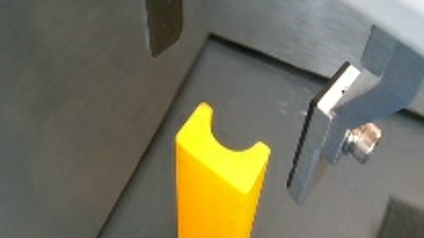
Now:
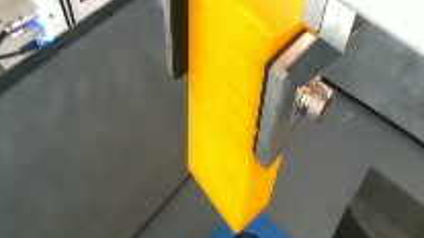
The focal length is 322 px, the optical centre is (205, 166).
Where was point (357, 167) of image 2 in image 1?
[353, 195]
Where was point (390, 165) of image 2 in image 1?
[398, 172]
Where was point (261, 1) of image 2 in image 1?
moved
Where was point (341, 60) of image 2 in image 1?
[283, 18]
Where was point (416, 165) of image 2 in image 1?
out of view
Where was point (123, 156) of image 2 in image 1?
out of view
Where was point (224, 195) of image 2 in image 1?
moved
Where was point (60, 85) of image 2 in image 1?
out of view
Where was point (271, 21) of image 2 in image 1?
moved
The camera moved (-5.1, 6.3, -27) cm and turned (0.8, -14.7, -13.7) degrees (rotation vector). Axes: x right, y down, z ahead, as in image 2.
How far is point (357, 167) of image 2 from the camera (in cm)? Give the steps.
In image 1: (353, 195)
Lens distortion: small, but non-square pixels can throw off triangulation
Depth ≈ 51.8 cm
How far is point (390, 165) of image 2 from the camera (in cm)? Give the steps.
In image 1: (398, 172)
Lens distortion: small
With the camera's turn undone = (398, 172) rotated by (-0.8, 14.7, 13.7) degrees = (524, 246)
Parallax in x = 524 - 390 = 134 px
Pixels from centre = 524 - 205 = 319 px
Depth = (focal length × move right - pixels from centre × move ahead) / parallax = (322 × (-5.1) - 319 × (-27)) / 134 = (-1642.2 - (-8613)) / 134 = 6970.8 / 134 = 52.0 cm
